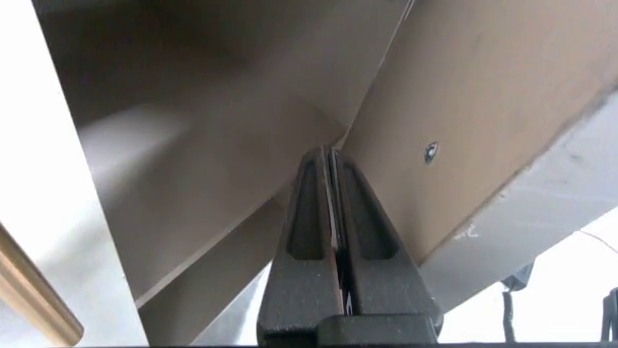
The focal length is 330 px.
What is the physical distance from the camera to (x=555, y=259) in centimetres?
106.2

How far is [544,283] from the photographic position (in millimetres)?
982

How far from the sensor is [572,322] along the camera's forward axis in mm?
925

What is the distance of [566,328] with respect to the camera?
903 millimetres
